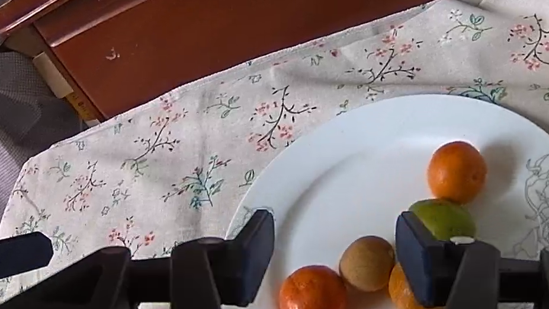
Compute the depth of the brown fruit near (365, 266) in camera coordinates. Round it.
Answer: 20 centimeters
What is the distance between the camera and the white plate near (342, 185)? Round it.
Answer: 26 centimeters
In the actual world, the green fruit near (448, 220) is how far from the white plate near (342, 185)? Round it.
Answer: 8 centimeters
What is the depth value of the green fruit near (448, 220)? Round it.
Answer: 20 centimeters
